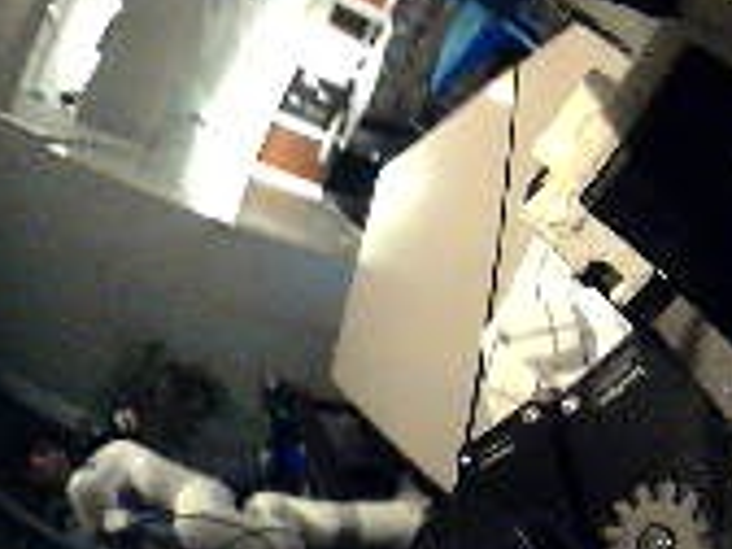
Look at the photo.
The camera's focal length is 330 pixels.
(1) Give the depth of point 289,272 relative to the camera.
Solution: I'd estimate 2.29 m.
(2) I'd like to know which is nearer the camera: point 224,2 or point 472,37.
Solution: Looks like point 472,37.
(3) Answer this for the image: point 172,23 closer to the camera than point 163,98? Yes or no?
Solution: yes
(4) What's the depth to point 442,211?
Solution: 0.75 m from the camera.
